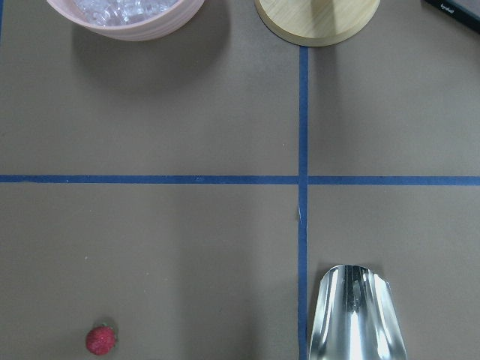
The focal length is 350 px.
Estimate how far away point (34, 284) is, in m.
0.425
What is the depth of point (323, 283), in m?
0.377
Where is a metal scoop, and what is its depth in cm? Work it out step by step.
Position in the image: (355, 324)
Opposite edges: (315, 312), (394, 312)
Span in the image = 394 - 315 = 79 px
Real span ~ 8.1 cm
Distance from the camera = focal length * real span / span in the image = 350 * 8.1 / 79 = 35.9 cm
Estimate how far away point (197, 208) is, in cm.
40.9
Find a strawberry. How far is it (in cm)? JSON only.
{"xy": [100, 340], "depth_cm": 38.4}
